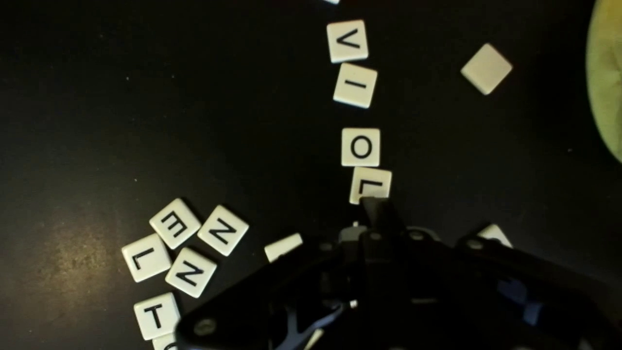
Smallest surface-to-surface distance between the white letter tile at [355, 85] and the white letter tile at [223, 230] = 7.4cm
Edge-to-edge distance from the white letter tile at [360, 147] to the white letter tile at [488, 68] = 5.0cm
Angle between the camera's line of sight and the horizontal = 89°
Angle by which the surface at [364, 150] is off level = 1°
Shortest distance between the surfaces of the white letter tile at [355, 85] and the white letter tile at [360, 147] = 1.1cm
